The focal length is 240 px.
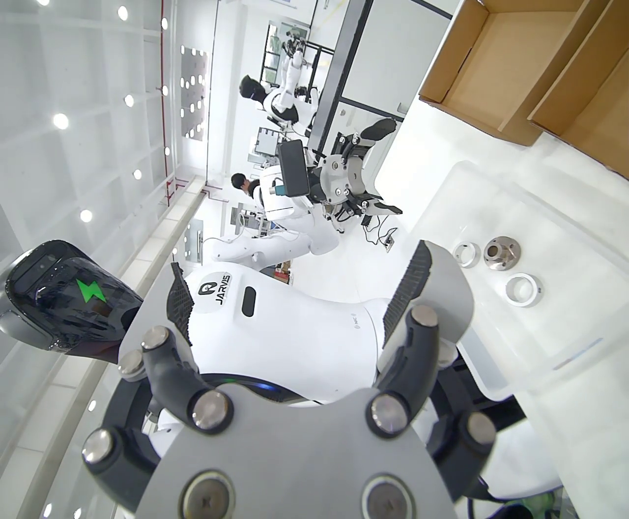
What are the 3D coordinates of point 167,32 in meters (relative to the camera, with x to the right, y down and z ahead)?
(-2.444, -3.972, 4.091)

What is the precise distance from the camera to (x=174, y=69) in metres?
4.48

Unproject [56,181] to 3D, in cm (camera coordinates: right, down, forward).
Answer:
(-323.6, -88.8, 297.1)

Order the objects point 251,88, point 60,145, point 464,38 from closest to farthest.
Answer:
1. point 464,38
2. point 251,88
3. point 60,145

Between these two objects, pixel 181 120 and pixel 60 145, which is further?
pixel 181 120

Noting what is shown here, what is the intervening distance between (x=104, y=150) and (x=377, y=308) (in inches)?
189.32

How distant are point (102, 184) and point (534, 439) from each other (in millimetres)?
5097

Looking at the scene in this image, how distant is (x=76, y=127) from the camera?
3.06m

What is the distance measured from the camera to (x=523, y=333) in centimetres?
31.2

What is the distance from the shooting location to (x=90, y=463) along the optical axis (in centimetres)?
5.3

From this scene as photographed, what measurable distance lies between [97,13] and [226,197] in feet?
12.61

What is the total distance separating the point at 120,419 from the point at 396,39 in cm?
113.4

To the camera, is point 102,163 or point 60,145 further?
point 102,163

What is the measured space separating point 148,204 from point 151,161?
2.893ft

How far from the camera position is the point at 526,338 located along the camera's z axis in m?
0.31

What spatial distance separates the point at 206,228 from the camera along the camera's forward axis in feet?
19.19

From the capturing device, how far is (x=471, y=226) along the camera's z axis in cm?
43.5

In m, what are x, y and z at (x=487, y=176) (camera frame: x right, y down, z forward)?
(0.343, -0.134, 0.414)

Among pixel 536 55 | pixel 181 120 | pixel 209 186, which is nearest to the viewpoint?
pixel 536 55

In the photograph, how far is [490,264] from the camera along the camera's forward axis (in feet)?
1.22

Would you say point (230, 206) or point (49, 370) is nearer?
point (49, 370)

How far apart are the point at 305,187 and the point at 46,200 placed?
423.6 centimetres

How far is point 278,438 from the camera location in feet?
0.17
